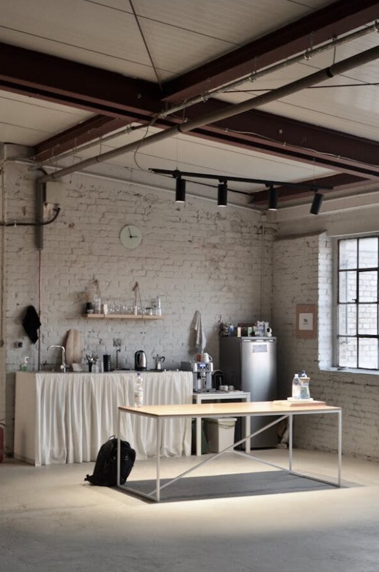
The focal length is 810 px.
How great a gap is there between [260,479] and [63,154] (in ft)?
13.5

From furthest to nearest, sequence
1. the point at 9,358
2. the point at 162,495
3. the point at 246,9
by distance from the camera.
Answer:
the point at 9,358, the point at 162,495, the point at 246,9

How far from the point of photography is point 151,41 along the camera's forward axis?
5816mm

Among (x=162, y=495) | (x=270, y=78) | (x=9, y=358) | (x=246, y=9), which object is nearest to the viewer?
(x=246, y=9)

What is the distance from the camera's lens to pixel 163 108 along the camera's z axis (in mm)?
6821

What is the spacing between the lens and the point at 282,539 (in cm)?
601

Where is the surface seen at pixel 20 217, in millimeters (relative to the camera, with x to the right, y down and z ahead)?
(-2029, -826, 9667)

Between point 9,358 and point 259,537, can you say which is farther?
point 9,358

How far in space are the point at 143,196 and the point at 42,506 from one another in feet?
15.6

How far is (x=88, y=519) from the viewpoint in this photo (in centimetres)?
653

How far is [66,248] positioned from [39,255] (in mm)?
374

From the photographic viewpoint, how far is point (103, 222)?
33.6ft

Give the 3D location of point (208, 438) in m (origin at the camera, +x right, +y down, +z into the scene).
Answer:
(0.25, 1.97, 10.42)

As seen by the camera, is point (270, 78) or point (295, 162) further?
point (295, 162)

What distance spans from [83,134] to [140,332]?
2933 millimetres

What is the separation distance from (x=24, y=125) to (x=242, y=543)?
16.7 feet

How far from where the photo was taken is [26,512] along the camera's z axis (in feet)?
22.1

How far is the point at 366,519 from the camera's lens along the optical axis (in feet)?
21.9

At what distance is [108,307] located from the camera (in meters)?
10.2

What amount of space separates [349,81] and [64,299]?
486 centimetres

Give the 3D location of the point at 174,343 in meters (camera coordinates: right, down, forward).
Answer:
(-0.20, 0.77, 10.70)

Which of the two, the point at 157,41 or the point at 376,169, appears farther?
the point at 376,169

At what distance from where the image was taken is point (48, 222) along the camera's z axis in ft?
31.8
